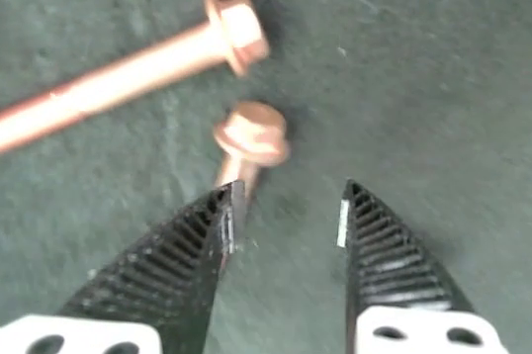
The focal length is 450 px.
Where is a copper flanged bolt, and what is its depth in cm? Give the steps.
Pixel: (250, 136)
Edges: (221, 123), (265, 166)
Apparent size = √((265 - 221)² + (166 - 123)²) = 62 px
True size ≈ 1.7 cm
Depth = focal length × true size / apparent size = 450 × 1.7 / 62 = 12.3 cm
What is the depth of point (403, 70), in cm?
12.6
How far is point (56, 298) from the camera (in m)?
0.142
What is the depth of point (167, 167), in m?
0.129
